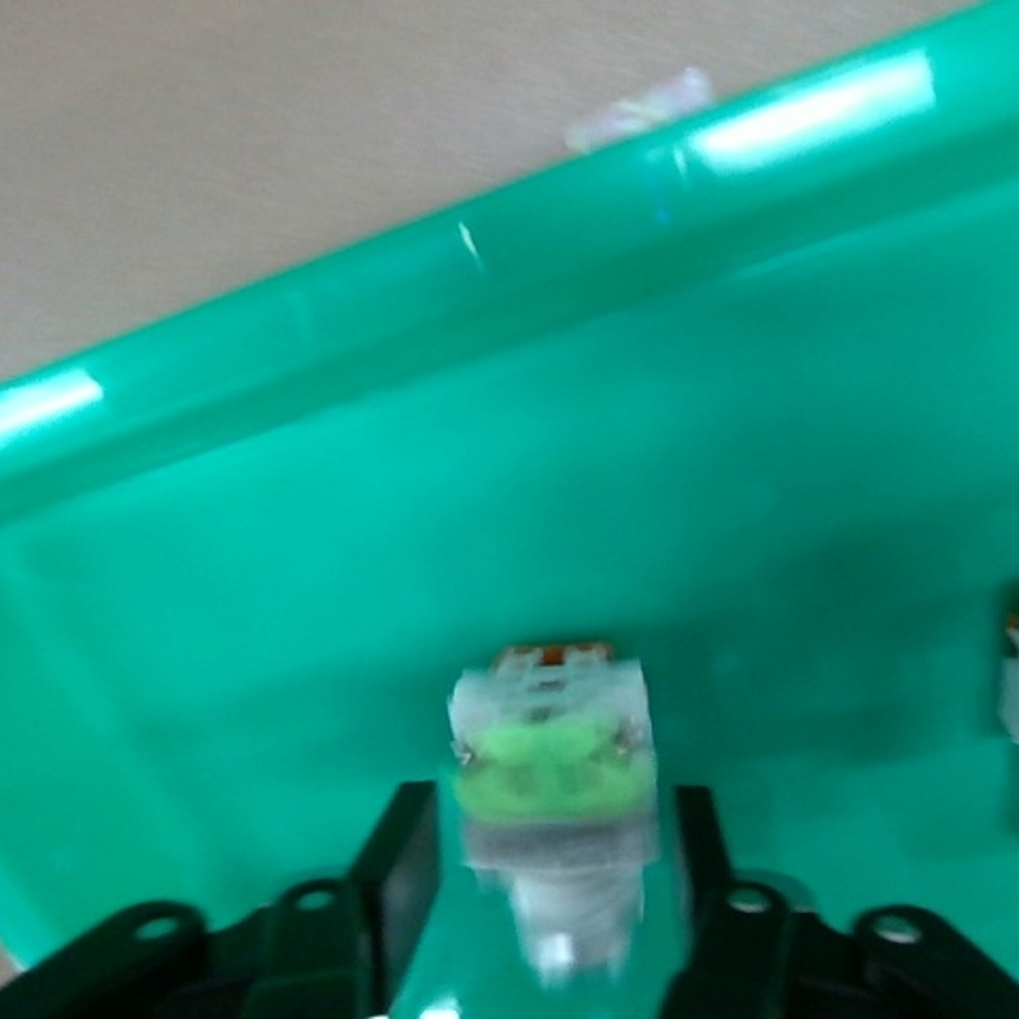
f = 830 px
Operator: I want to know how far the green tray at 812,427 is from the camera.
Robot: The distance from the camera to the green tray at 812,427 is 160 millimetres.
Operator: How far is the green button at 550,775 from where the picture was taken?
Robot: The green button at 550,775 lies at roughly 150 millimetres from the camera.
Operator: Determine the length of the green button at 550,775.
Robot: From one end to the other, the green button at 550,775 is roughly 67 millimetres.
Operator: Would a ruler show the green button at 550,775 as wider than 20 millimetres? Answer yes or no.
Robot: Yes
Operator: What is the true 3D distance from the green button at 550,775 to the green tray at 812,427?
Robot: A straight line from the green button at 550,775 to the green tray at 812,427 would be 82 millimetres long.
